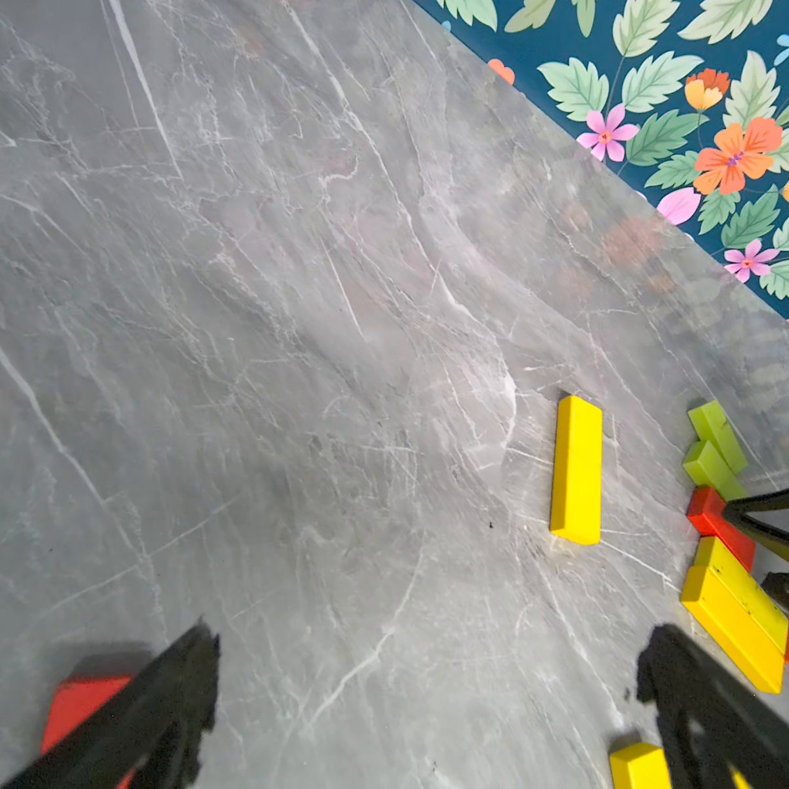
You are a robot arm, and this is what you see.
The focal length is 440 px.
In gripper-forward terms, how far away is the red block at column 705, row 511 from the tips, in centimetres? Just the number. 20.5
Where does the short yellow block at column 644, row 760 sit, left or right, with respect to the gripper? right
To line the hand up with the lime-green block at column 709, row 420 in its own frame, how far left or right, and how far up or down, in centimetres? right 22.9, down 9.9
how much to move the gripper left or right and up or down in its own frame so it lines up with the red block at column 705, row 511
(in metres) right 0.204, down 0.140
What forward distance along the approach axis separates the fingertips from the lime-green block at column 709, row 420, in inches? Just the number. 10.5
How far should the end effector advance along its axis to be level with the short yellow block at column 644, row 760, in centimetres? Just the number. 7.2
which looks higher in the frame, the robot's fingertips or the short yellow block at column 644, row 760 the robot's fingertips
